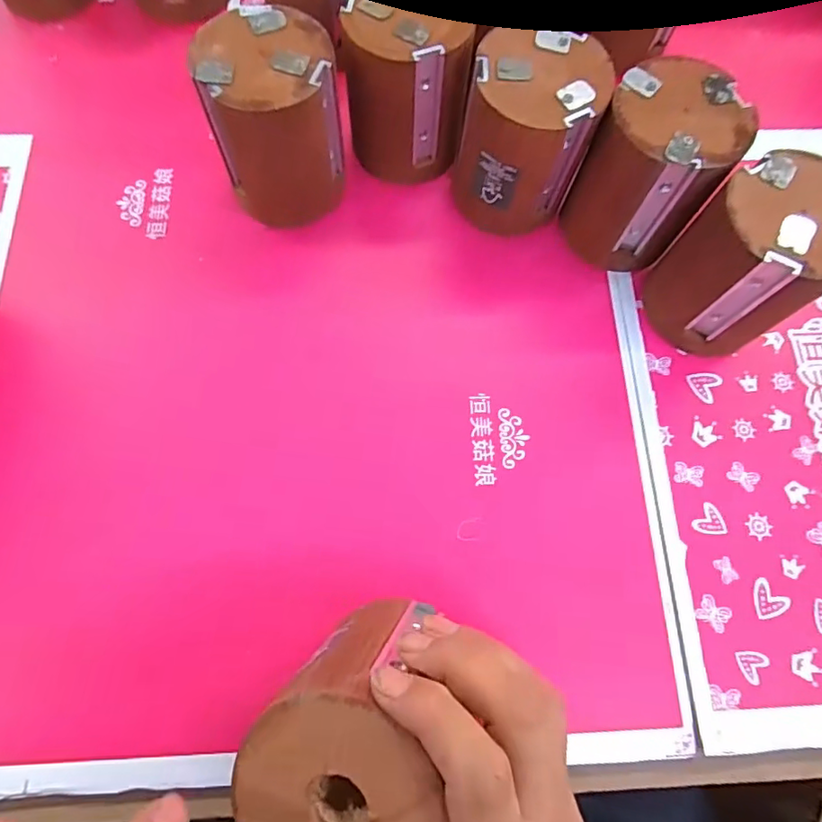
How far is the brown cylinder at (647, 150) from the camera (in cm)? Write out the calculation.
Endpoints: (725, 71), (574, 252)
True size ≈ 14.8 cm
Apparent size = √((725 − 574)² + (252 − 71)²) = 236 px
Focal length ≈ 530 px
Distance from the camera = focal length × true size / apparent size = 530 × 14.8 / 236 = 33.2 cm
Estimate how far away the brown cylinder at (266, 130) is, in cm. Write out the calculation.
Endpoints: (237, 5), (316, 221)
True size ≈ 14.5 cm
Apparent size = √((316 − 237)² + (221 − 5)²) = 230 px
Distance from the camera = focal length × true size / apparent size = 530 × 14.5 / 230 = 33.4 cm
